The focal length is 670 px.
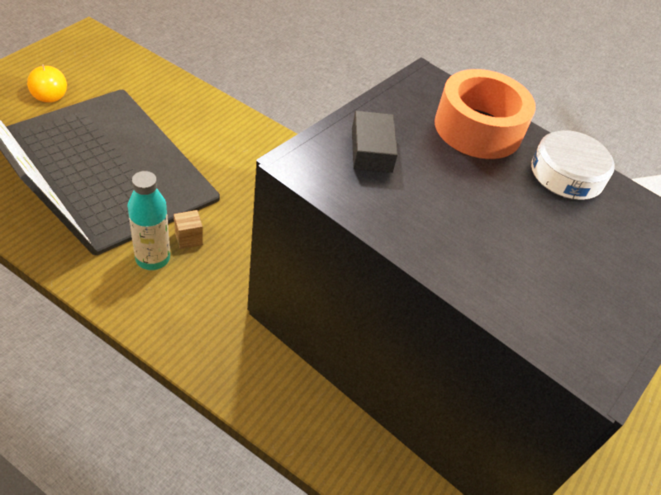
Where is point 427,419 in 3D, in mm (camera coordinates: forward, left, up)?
(770, -111, -197)

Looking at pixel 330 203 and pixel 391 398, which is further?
pixel 391 398

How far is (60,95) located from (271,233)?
59.0cm

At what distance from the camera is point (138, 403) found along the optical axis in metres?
1.792

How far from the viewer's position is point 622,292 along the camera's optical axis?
67.3cm

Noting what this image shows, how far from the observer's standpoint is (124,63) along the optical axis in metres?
1.264

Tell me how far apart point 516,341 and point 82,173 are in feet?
2.402

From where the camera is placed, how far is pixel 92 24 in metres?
1.331

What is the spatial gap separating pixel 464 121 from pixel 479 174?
0.062 m

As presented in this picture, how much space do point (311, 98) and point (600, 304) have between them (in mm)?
2213

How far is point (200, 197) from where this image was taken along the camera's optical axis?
1.049 metres

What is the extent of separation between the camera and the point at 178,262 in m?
0.976

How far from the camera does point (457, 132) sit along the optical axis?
30.31 inches

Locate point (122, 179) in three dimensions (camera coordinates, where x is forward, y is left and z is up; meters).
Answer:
(1.051, 0.324, 0.106)

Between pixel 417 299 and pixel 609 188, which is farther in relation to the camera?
pixel 609 188

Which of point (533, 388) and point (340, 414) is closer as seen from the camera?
point (533, 388)

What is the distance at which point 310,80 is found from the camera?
2.821 metres
